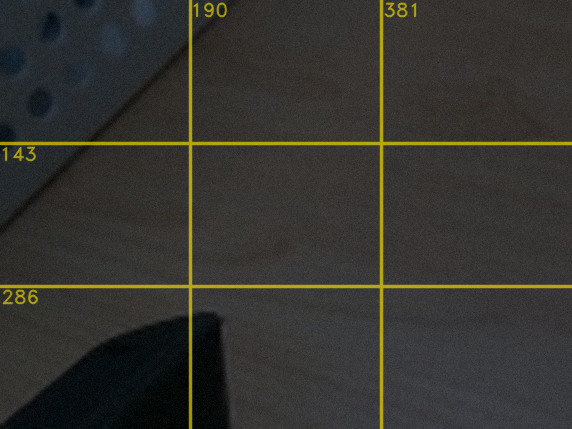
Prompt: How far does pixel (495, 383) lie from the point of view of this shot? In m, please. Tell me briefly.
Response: The range from the camera to pixel (495, 383) is 0.210 m.

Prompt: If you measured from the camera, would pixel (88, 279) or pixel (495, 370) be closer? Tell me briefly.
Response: Between pixel (88, 279) and pixel (495, 370), the one that comes first in depth is pixel (495, 370).

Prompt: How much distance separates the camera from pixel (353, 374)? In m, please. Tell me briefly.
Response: The estimated depth of pixel (353, 374) from the camera is 0.226 m.

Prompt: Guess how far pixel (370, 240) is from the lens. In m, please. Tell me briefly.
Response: Pixel (370, 240) appears at a camera distance of 0.253 m.

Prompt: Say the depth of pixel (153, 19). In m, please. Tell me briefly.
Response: Pixel (153, 19) lies at roughly 0.319 m from the camera.

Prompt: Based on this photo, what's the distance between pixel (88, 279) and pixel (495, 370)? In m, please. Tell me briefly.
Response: The actual distance between pixel (88, 279) and pixel (495, 370) is close to 0.120 m.

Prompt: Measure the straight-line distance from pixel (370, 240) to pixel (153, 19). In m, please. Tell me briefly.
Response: Taking depth into account, pixel (370, 240) and pixel (153, 19) are 0.112 m apart.

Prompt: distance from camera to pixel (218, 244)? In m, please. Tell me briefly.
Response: From the lens, pixel (218, 244) is about 0.271 m away.

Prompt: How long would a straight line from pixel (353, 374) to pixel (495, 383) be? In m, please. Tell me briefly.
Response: The distance separating pixel (353, 374) and pixel (495, 383) is roughly 0.035 m.

